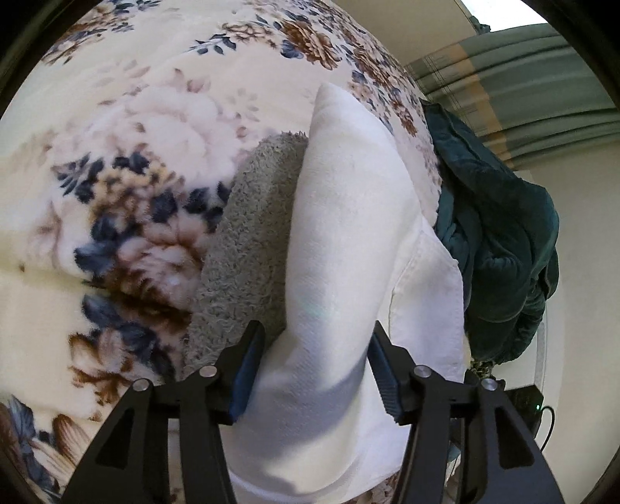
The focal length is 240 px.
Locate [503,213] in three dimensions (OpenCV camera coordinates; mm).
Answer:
(476, -119, 432)

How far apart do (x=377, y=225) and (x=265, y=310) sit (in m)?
0.072

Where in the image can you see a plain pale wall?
(581, 240)

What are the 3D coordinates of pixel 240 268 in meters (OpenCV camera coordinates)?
(-0.039, 0.003, 0.129)

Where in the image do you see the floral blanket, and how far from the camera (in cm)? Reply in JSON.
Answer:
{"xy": [116, 175], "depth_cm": 12.1}

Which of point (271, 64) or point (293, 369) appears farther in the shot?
point (271, 64)

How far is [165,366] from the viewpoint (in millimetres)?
130

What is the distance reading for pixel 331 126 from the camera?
11.5 centimetres

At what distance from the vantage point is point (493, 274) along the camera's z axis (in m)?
0.414

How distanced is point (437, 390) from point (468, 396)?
0.016 m

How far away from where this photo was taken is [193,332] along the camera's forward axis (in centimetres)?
12.5

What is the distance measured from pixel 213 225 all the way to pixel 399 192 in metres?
0.135

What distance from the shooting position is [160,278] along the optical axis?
14.0 cm

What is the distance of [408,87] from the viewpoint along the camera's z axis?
619mm

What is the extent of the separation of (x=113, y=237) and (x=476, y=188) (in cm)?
68.8

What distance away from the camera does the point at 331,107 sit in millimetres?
121

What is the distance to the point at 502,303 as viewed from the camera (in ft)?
1.446

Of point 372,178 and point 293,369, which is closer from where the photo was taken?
point 293,369
